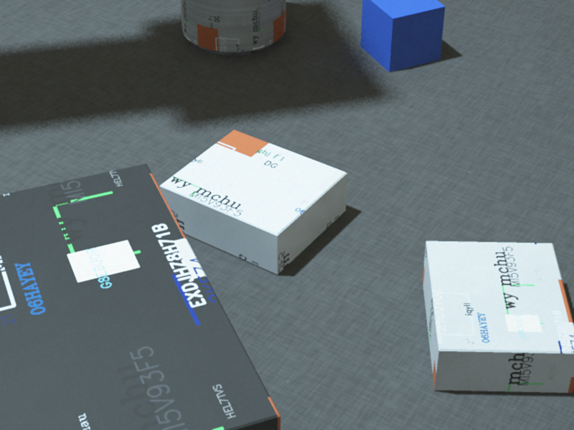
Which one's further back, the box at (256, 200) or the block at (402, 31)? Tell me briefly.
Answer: The block is farther.
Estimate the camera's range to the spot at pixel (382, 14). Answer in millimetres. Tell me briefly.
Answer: About 805 mm from the camera.
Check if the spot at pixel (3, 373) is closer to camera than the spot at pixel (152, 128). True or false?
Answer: true
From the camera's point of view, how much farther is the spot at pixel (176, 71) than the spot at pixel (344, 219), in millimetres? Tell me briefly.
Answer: The spot at pixel (176, 71) is 141 mm farther back.
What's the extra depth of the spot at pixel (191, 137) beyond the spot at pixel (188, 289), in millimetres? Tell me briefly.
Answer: 219 mm farther.
